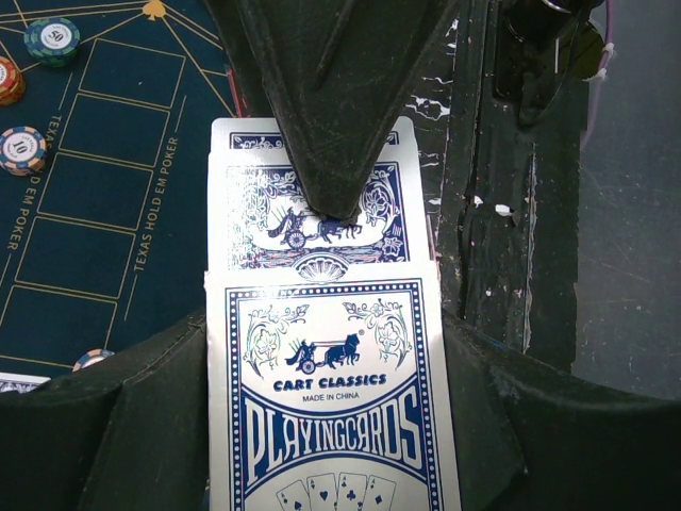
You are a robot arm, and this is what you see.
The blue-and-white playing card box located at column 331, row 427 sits 4.2 inches from the camera.
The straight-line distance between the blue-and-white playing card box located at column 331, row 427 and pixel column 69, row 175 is 15.1 inches.
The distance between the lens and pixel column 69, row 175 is 14.9 inches.
